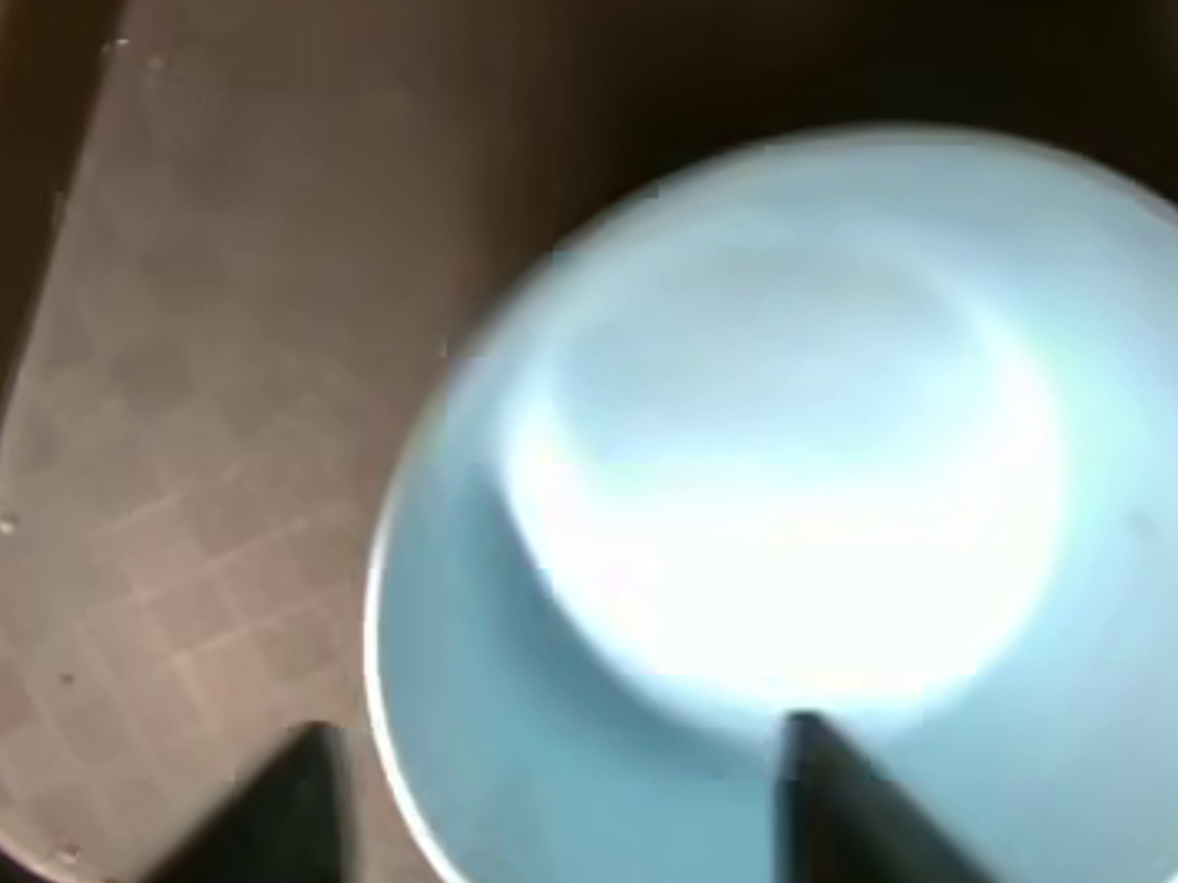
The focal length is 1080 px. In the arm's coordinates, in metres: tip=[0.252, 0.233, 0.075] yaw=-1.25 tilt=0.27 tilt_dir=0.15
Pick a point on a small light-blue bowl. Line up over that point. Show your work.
Small light-blue bowl: pixel (885, 494)
Going straight down, the gripper lands at: (523, 571)
Gap right in the picture: about 0.058 m
Gap up in the picture: about 0.011 m
Picture right, in the arm's axes = (cos(yaw), sin(yaw)) = (cos(-1.25), sin(-1.25)) = (0.315, -0.949)
Picture up, in the arm's axes = (-sin(yaw), cos(yaw)) = (0.949, 0.315)
Move = gap right * picture right + gap up * picture up = 0.058 * (0.315, -0.949) + 0.011 * (0.949, 0.315) = (0.029, -0.052) m
New position = tip + move = (0.252, 0.233) + (0.029, -0.052) = (0.281, 0.181) m
Distance to move = sqrt(0.029^2 + (-0.052)^2) = 0.060 m
Already lined up (within 0.02 m)? 0.060 >= 0.02, so no
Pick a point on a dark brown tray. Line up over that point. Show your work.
Dark brown tray: pixel (160, 494)
Going straight down, the gripper lands at: (523, 571)
Gap right in the picture: about -0.058 m
Gap up in the picture: about 0.011 m
Picture right, in the arm's axes = (cos(yaw), sin(yaw)) = (cos(-1.25), sin(-1.25)) = (0.315, -0.949)
Picture up, in the arm's axes = (-sin(yaw), cos(yaw)) = (0.949, 0.315)
Move = gap right * picture right + gap up * picture up = -0.058 * (0.315, -0.949) + 0.011 * (0.949, 0.315) = (-0.008, 0.059) m
New position = tip + move = (0.252, 0.233) + (-0.008, 0.059) = (0.244, 0.292) m
Distance to move = sqrt((-0.008)^2 + 0.059^2) = 0.060 m
Already lined up (within 0.02 m)? 0.060 >= 0.02, so no
